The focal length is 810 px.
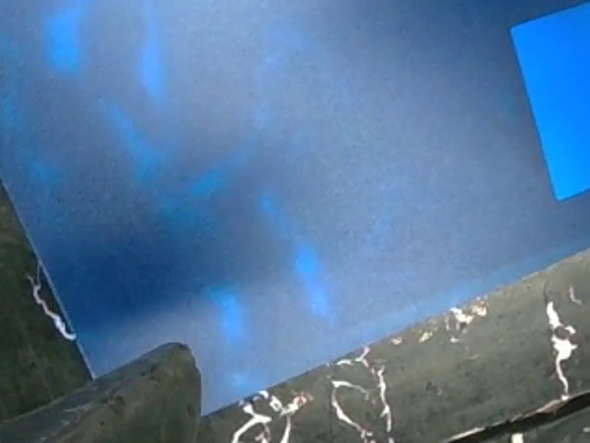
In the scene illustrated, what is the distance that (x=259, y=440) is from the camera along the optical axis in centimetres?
31.6

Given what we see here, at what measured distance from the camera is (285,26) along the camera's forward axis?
0.977ft

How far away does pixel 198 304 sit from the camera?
0.31 m

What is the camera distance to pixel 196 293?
30.5 centimetres

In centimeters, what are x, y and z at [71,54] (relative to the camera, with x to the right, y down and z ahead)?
(-7.3, -5.5, 29.0)

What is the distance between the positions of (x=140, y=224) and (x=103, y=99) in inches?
1.74

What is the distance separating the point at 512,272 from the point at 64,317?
17.1cm

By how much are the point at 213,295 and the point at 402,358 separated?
79mm

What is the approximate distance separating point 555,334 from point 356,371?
3.42 inches

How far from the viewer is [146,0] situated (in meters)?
0.29

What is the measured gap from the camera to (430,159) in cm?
31.1

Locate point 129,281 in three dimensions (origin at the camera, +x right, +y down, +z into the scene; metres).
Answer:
(-0.057, 0.022, 0.302)

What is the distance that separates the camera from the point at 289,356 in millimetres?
313

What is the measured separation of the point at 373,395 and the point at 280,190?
0.09 metres

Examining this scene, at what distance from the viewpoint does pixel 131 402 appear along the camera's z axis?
0.403ft

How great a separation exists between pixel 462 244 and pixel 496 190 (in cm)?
2.6

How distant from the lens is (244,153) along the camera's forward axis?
0.30 metres

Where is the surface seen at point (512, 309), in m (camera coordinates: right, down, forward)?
(0.090, 0.037, 0.324)
